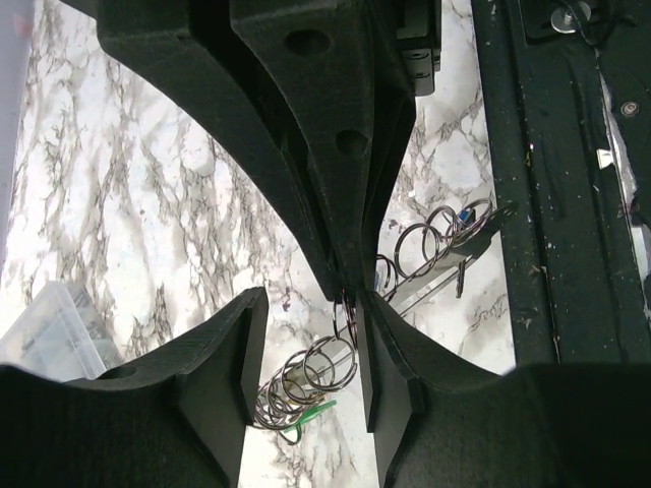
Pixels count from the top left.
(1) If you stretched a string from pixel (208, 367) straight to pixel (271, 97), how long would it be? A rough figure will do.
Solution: 6 centimetres
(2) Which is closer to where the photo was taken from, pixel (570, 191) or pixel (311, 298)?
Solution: pixel (570, 191)
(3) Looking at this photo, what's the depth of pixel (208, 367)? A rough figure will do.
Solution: 8 centimetres
